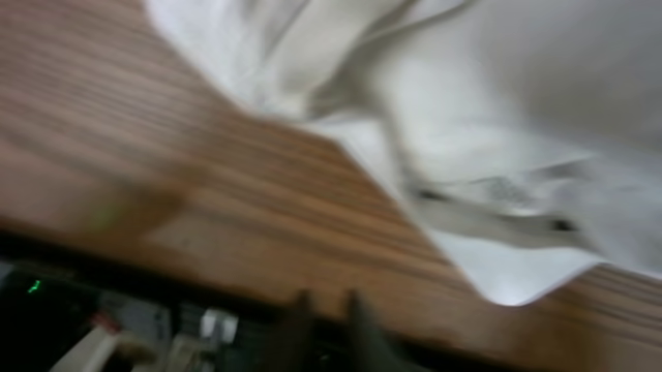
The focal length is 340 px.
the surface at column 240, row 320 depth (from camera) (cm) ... 27
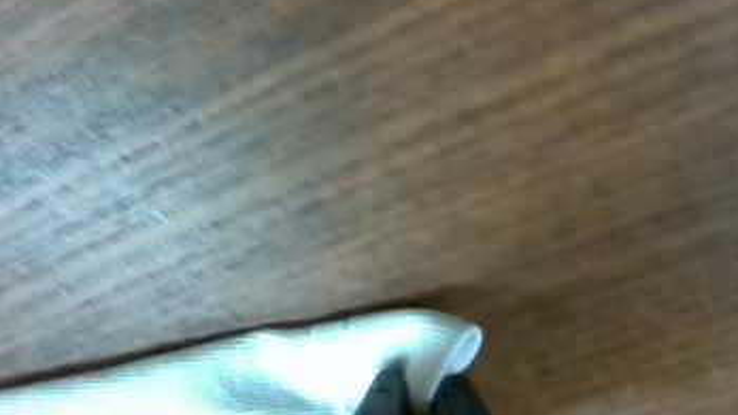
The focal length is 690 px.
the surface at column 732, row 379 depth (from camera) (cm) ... 9
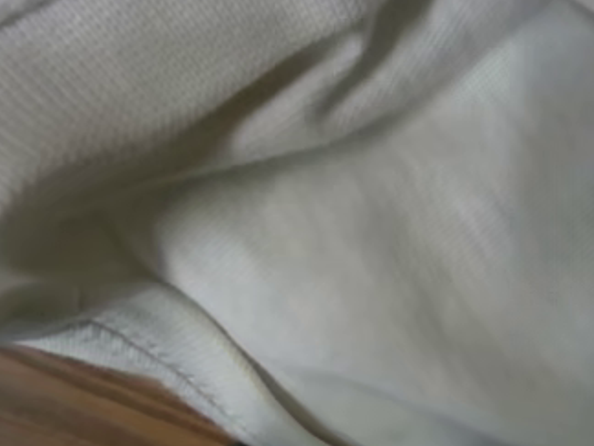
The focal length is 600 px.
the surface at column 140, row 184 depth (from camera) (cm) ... 6
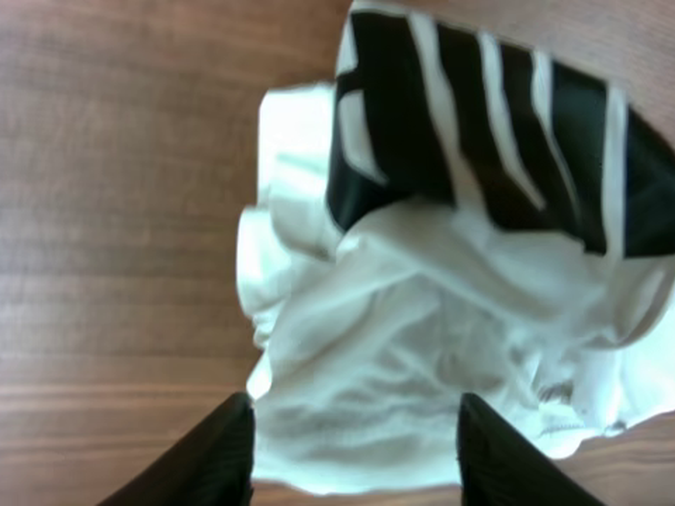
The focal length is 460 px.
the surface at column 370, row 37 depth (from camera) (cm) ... 15
